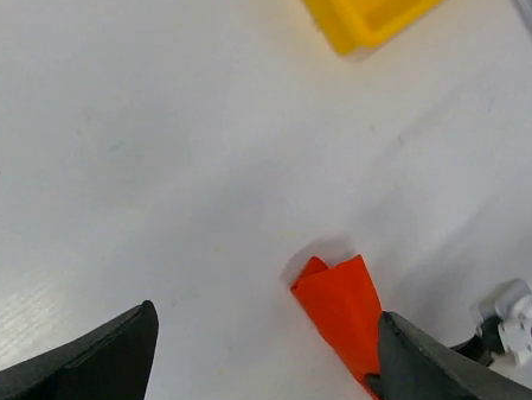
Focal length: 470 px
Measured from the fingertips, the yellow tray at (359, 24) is 367 mm away.
